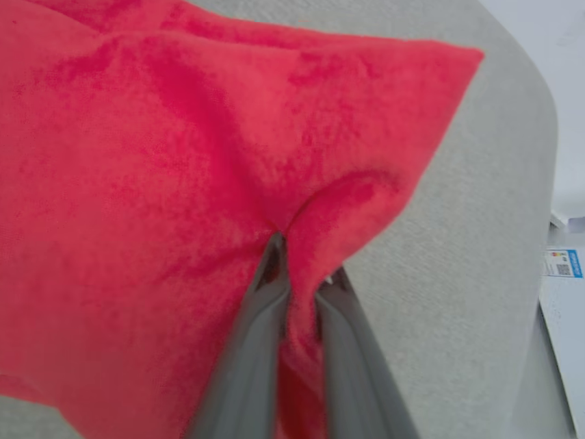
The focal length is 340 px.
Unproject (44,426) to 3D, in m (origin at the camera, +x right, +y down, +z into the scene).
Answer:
(-0.110, 0.092, 0.142)

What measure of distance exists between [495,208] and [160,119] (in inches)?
10.17

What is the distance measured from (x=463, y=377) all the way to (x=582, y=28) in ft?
1.729

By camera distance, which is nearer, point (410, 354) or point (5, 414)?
point (5, 414)

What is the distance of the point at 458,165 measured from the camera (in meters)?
0.252

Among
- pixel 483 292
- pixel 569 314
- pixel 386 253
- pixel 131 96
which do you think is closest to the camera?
pixel 131 96

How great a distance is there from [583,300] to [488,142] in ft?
2.256

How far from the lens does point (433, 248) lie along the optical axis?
231 mm

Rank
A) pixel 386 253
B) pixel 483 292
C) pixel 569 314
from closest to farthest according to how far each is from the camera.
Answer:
pixel 386 253 → pixel 483 292 → pixel 569 314

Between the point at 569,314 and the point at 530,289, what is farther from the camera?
the point at 569,314

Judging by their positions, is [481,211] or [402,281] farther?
[481,211]

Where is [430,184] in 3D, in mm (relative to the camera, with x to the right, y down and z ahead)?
(98, -25, 236)

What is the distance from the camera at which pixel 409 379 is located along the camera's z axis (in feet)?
0.708

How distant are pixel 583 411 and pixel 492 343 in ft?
2.447

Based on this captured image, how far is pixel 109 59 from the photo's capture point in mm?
133

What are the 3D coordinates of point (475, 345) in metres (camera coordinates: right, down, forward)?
(0.137, 0.094, 0.244)

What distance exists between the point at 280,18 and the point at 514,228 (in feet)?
0.811

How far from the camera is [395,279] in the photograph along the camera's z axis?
21.5cm

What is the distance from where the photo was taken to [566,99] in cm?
55.2

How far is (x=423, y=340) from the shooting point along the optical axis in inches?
8.76

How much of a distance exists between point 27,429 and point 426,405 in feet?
0.740

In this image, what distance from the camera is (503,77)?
302 millimetres

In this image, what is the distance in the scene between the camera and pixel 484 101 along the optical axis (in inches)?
10.95
